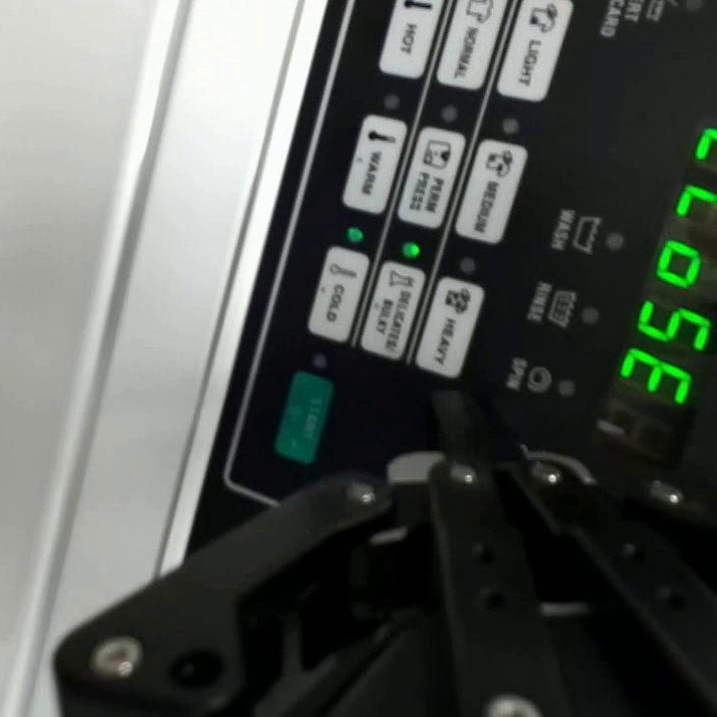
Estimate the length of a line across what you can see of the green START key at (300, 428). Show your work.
Actual size: about 2.4 cm
Edges: (291, 460), (316, 374)
Size in the image = sqrt((316 - 291)^2 + (460 - 374)^2) = 90 px
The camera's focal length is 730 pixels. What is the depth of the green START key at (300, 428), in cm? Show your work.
Distance from the camera = focal length * actual size / size in the image = 730 * 2.4 / 90 = 19.5 cm
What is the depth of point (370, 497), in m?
0.119
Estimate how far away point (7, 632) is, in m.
0.245
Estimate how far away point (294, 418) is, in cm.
19.7
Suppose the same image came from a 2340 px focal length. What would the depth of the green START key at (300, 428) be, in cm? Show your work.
Distance from the camera = focal length * actual size / size in the image = 2340 * 2.4 / 90 = 62.4 cm
